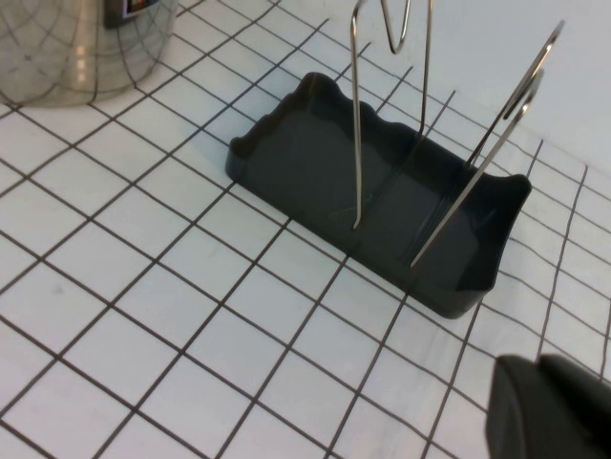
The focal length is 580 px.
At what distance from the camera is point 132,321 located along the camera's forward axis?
0.333m

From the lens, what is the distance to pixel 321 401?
341 millimetres

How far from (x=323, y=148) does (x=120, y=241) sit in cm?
19.0

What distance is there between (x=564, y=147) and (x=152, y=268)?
44.0cm

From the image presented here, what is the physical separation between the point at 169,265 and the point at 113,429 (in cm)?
10.5

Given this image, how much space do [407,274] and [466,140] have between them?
0.212 m

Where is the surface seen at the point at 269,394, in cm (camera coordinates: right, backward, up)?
(-2.0, -33.3, -8.8)

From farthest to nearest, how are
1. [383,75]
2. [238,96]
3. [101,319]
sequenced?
1. [383,75]
2. [238,96]
3. [101,319]

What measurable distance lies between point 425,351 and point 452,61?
1.082 ft

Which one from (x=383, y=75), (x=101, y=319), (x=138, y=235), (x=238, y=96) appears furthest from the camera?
(x=383, y=75)

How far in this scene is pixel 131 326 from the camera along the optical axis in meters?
0.332

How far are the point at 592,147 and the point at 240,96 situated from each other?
1.157ft

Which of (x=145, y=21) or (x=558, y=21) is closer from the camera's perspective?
(x=145, y=21)

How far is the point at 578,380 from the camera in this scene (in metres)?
0.101

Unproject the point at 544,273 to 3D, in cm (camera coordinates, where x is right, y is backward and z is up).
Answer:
(19.5, -47.1, -2.5)

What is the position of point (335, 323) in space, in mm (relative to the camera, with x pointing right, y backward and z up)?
(21, -376, -53)

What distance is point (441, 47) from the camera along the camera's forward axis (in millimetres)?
581

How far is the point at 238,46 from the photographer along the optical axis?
52.6cm

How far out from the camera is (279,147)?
1.516ft

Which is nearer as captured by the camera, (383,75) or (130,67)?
(130,67)

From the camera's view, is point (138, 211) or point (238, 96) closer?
point (138, 211)

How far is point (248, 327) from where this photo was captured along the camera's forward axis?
355 mm

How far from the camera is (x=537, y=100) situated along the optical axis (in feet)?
1.878
